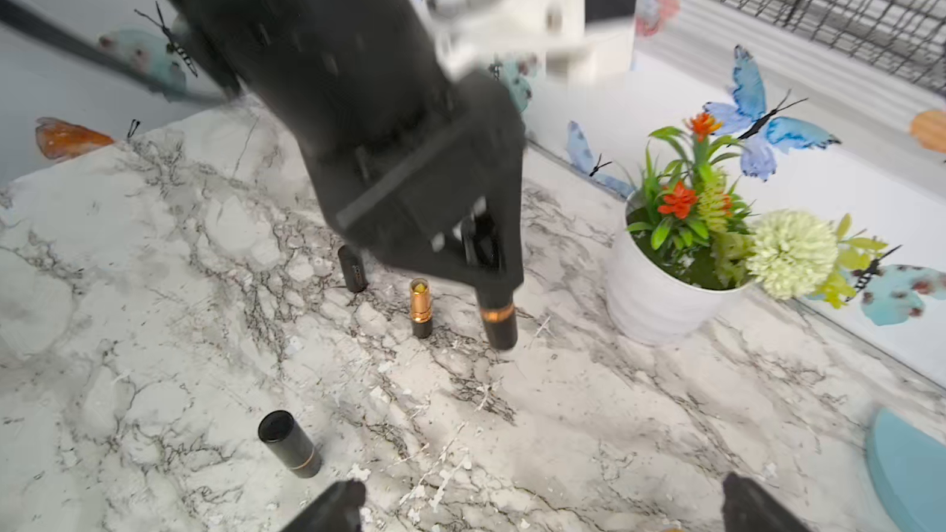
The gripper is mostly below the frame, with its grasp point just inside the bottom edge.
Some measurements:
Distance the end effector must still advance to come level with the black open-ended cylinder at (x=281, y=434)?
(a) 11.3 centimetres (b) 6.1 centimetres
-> (a)
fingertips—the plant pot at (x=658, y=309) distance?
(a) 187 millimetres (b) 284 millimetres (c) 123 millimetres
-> (b)
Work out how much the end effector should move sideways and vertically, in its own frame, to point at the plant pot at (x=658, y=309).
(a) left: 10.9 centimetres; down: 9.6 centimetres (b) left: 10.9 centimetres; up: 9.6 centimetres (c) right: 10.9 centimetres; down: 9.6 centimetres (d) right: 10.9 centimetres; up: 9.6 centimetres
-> (c)
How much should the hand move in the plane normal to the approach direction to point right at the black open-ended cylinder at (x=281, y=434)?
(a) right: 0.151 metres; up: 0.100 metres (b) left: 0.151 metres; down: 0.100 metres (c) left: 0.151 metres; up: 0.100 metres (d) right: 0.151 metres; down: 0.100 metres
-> (b)
